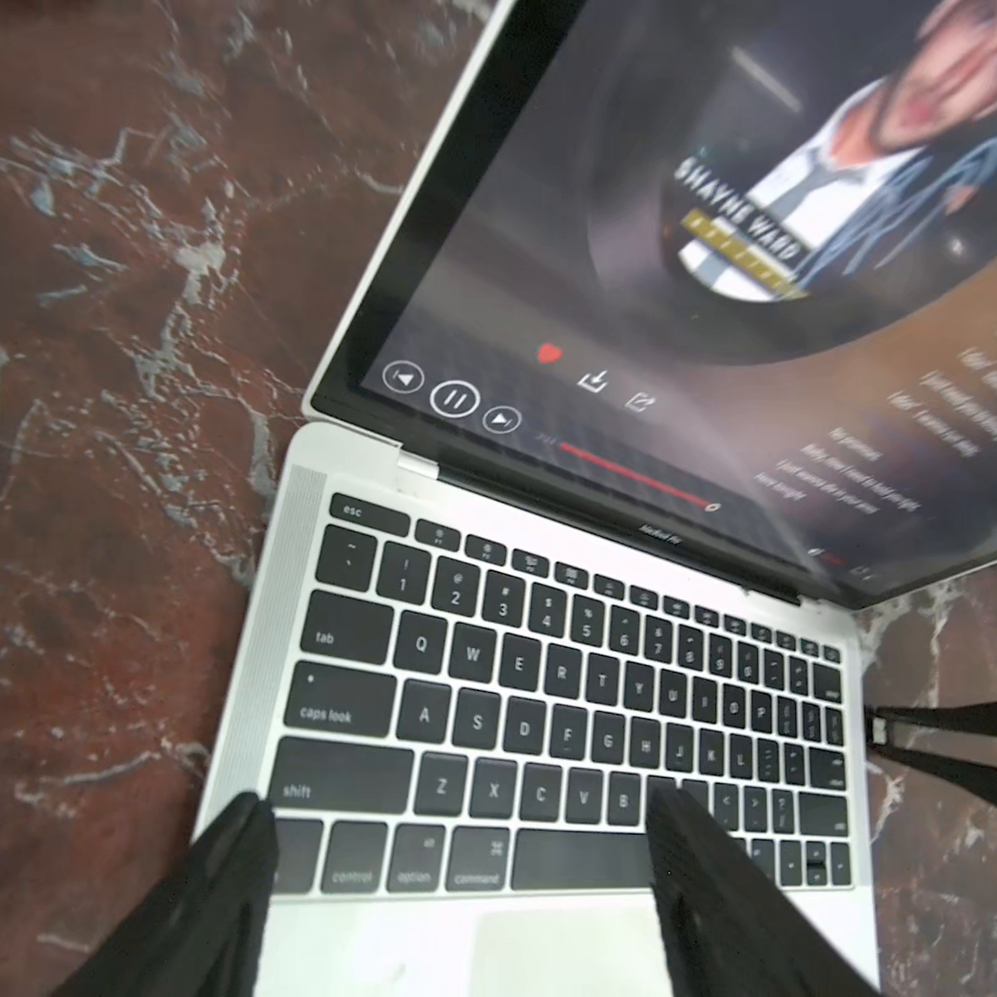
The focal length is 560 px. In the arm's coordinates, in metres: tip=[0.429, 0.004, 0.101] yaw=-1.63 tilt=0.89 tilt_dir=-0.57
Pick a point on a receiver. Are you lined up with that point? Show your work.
Receiver: pixel (881, 733)
Spot straight below the gripper: (325, 755)
Error right in the image: about 0.300 m
Error up in the image: about -0.011 m (as if seen from straight overhead; perspective puts the point's pixel above the landing spot)
Image right, in the arm's axes = (cos(yaw), sin(yaw)) = (cos(-1.63), sin(-1.63)) = (-0.059, -0.998)
Image up, in the arm's axes = (-sin(yaw), cos(yaw)) = (0.998, -0.059)
Move = error right * image right + error up * image up = 0.300 * (-0.059, -0.998) + (-0.011) * (0.998, -0.059) = (-0.029, -0.299) m
New position = tip + move = (0.429, 0.004) + (-0.029, -0.299) = (0.400, -0.295) m
Length of the move = sqrt((-0.029)^2 + (-0.299)^2) = 0.300 m
Lined up (within 0.02 m)? 0.300 >= 0.02, so no
